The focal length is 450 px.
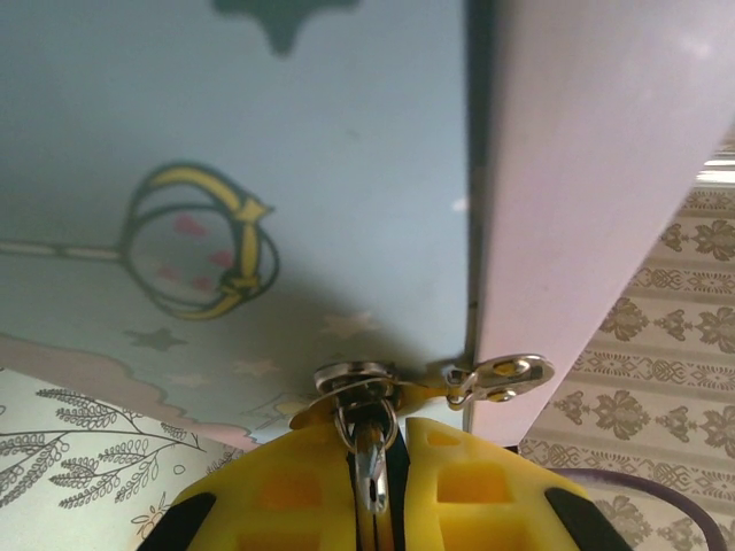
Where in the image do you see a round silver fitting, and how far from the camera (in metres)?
[357,372], 0.070 metres

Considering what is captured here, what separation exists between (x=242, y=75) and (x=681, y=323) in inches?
30.82

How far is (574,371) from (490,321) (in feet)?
2.237

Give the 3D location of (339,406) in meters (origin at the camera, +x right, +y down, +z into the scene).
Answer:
(-0.005, 0.021, 0.071)

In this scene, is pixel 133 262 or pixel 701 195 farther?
pixel 701 195

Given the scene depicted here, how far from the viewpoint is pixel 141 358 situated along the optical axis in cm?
6.3

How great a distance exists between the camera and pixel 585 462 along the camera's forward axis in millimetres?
622

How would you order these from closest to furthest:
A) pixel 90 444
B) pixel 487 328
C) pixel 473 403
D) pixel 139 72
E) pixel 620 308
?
pixel 139 72 → pixel 487 328 → pixel 473 403 → pixel 90 444 → pixel 620 308

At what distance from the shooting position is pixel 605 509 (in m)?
0.600

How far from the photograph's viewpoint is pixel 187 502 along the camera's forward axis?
0.062m

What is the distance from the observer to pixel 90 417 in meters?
0.112

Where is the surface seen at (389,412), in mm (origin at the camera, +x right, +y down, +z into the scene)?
(3, 21, 69)

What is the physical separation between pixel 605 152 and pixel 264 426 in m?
0.080

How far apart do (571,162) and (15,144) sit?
46mm

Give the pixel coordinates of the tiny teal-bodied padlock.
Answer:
[368, 441]

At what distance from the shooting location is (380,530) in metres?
0.060

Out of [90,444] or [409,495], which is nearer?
[409,495]

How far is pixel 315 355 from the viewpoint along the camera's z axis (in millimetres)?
66

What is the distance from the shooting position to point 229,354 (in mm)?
64
